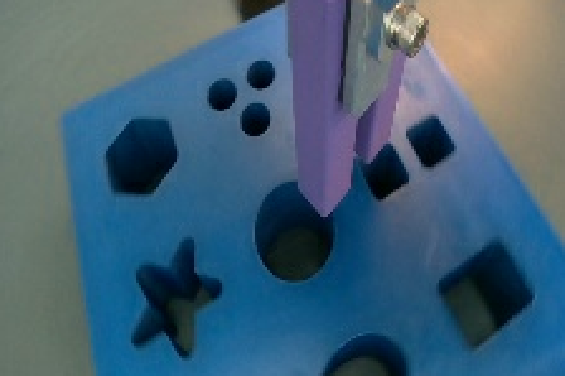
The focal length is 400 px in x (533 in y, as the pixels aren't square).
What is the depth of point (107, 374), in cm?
18.3
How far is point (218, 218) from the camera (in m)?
0.214
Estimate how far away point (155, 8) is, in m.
0.348
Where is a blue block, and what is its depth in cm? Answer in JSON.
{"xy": [180, 195], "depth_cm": 22.0}
